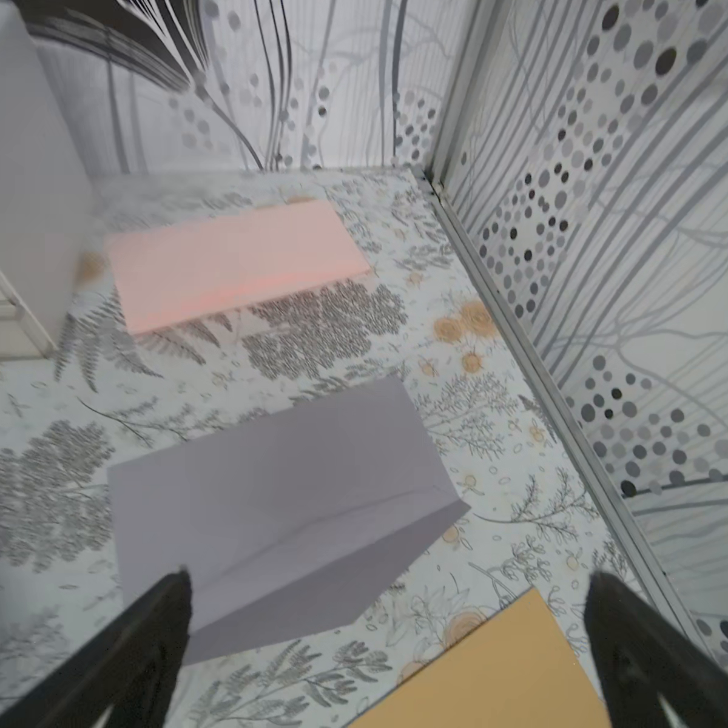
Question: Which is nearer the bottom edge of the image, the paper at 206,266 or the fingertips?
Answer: the fingertips

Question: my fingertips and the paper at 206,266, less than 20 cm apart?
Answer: no

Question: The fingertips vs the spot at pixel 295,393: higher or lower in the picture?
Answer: lower

